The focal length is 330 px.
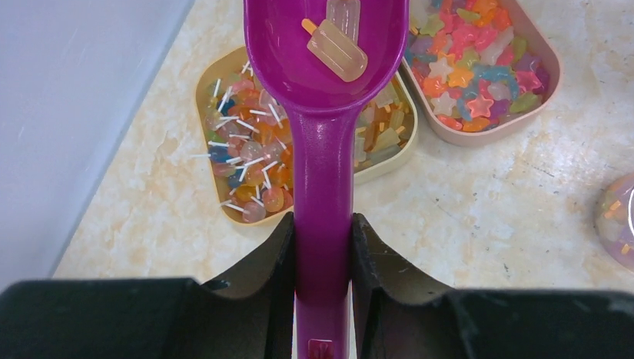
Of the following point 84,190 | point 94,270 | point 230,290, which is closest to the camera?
point 230,290

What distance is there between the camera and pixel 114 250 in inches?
16.71

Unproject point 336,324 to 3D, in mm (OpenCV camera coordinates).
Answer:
(7, 56, 127)

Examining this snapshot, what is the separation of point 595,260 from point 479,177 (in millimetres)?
102

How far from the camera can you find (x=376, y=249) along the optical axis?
103 mm

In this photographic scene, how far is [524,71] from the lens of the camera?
265 mm

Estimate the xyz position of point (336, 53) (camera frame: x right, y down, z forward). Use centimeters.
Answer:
(0.7, -4.4, 11.6)

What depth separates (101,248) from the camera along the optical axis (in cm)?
43.3

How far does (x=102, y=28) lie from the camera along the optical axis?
40.9 centimetres

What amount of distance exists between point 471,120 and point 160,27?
1.391ft

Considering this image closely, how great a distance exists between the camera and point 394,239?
0.30 metres

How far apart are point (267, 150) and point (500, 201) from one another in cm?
21.3

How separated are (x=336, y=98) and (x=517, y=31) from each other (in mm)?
248

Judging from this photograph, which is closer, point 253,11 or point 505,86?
point 253,11

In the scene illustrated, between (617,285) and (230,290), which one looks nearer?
(230,290)

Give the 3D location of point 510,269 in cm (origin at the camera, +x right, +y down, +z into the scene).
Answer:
(15.7, 7.3, 26.2)

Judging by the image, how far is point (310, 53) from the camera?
0.12m

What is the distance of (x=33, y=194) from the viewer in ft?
1.40

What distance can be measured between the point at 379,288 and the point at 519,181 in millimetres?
254

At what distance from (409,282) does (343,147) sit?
5.4 centimetres

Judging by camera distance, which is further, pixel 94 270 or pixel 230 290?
pixel 94 270

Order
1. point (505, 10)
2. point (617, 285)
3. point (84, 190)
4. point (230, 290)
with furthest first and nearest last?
1. point (84, 190)
2. point (505, 10)
3. point (617, 285)
4. point (230, 290)

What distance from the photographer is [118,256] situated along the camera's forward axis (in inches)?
16.51
